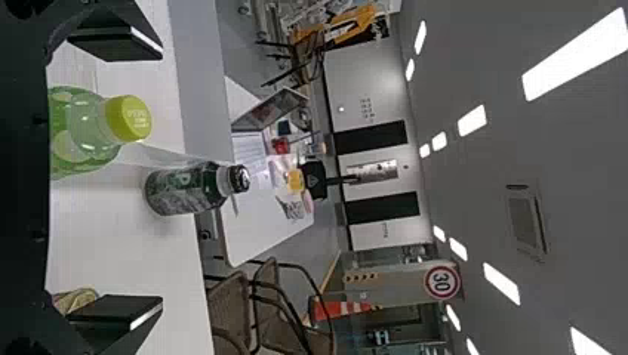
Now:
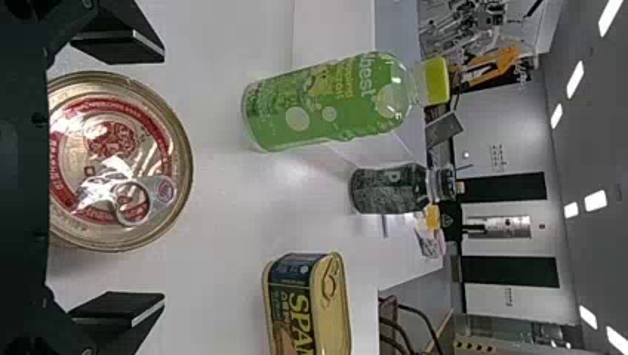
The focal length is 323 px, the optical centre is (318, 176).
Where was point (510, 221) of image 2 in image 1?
[381, 165]
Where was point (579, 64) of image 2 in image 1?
[422, 24]
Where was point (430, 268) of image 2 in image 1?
[300, 226]
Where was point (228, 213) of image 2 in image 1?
out of view
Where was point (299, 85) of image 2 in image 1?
out of view
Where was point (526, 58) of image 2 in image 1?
[381, 17]
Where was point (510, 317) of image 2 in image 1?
[386, 246]
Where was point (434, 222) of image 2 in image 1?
[298, 185]
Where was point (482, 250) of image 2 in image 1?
[360, 194]
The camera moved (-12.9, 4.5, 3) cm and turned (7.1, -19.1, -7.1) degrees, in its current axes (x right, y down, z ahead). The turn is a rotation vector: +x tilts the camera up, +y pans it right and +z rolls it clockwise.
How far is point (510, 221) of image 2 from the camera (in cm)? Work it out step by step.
Same point in image 1: (381, 165)
Lens distortion: small
With the camera's turn undone = (381, 165) rotated by (-7.1, 19.1, 7.1) degrees = (504, 223)
Parallax in x = 504 - 510 = -6 px, too small to triangulate
Depth: about 595.5 cm
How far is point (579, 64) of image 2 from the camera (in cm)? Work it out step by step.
Same point in image 1: (422, 24)
Lens distortion: small
With the camera's turn undone = (422, 24) rotated by (-7.1, 19.1, 7.1) degrees = (571, 69)
Parallax in x = 571 - 579 = -8 px, too small to triangulate
Depth: about 469.4 cm
